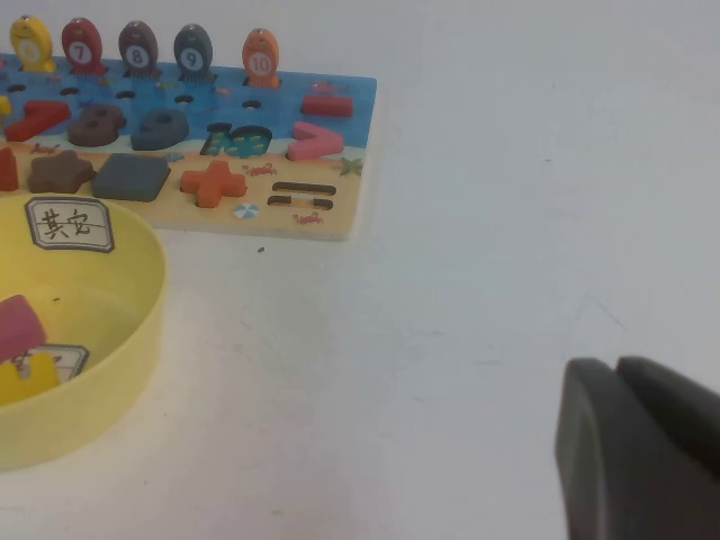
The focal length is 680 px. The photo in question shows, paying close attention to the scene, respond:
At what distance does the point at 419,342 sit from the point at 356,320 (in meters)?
0.031

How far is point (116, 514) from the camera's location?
237 millimetres

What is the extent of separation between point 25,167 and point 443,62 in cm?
29.5

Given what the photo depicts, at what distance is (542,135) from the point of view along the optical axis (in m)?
0.428

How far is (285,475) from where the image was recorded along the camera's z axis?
248 millimetres

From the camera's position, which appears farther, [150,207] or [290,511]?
[150,207]

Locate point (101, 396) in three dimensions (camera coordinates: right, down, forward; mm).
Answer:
(-86, 41, 236)

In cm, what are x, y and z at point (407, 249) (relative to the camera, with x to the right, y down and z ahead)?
(2.9, -1.5, 34.6)

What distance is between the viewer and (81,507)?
239 millimetres

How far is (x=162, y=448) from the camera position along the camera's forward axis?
0.257 meters

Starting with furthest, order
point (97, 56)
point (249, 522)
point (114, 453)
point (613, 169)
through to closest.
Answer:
point (97, 56) → point (613, 169) → point (114, 453) → point (249, 522)

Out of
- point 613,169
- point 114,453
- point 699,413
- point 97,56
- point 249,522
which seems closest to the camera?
point 699,413

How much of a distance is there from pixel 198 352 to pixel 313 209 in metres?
0.109

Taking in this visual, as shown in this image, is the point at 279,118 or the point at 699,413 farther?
the point at 279,118

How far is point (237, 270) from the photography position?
332 millimetres

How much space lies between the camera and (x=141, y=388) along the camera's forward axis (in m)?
0.265

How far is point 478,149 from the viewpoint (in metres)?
0.416

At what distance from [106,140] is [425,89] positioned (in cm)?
21.4

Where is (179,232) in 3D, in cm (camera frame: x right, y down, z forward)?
(-8.9, -2.4, 35.5)

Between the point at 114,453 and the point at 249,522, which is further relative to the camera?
the point at 114,453

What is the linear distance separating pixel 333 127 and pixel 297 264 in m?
0.126

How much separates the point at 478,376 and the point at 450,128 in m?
0.204

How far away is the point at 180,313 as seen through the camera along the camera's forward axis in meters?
0.310
